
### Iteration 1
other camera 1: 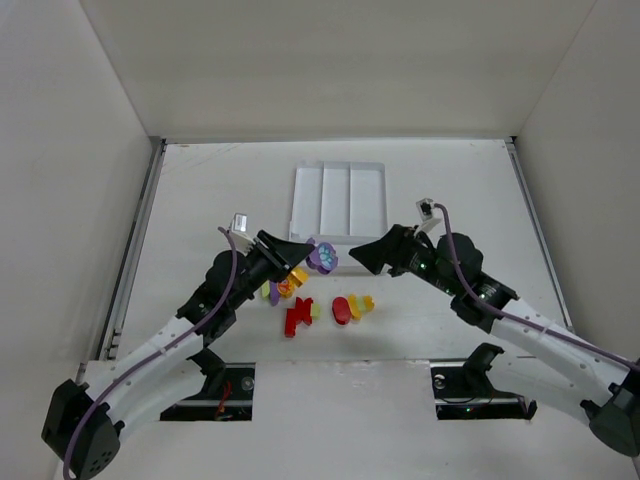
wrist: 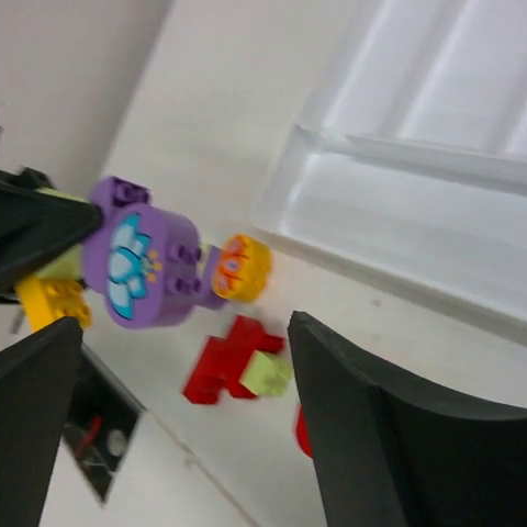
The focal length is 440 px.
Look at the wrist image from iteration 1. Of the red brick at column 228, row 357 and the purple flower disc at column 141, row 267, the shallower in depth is the purple flower disc.

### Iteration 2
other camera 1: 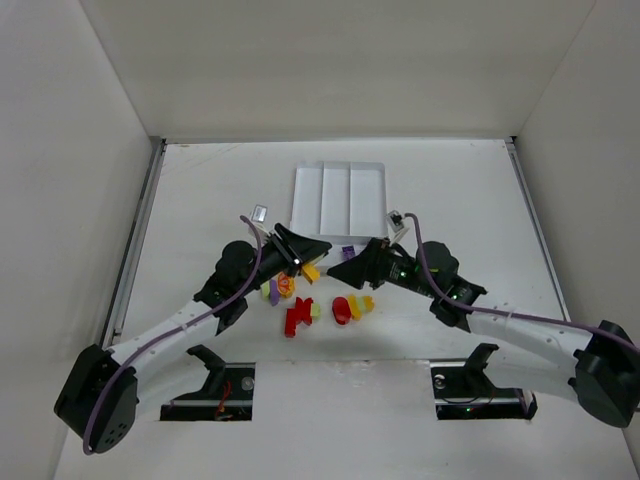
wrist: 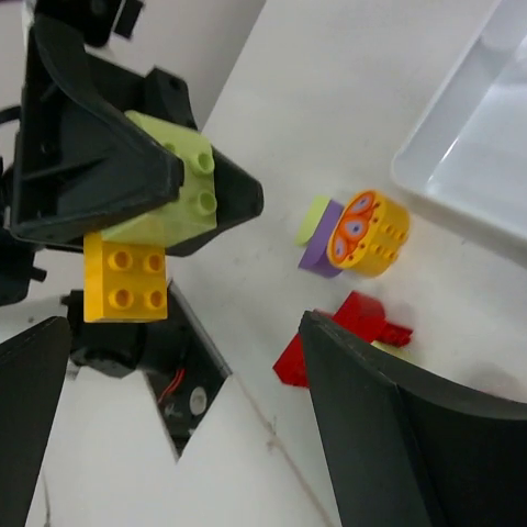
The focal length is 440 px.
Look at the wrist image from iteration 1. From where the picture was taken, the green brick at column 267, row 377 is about thirty-six centimetres away.
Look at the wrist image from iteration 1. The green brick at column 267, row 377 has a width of four centimetres.
